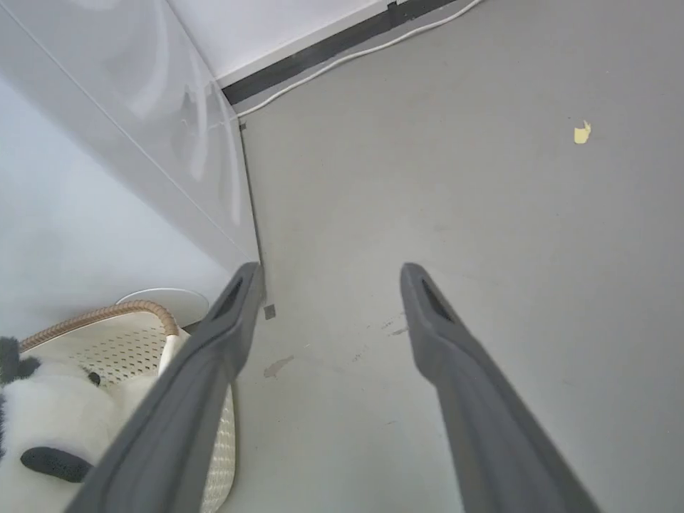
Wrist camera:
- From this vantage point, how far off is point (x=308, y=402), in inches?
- 16.5 in, roughly.
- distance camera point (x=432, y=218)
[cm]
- Somewhere near 49.9 cm.
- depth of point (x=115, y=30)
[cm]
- Its depth is about 33.8 cm.
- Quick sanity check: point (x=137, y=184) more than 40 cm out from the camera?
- No
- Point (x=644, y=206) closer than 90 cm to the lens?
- Yes
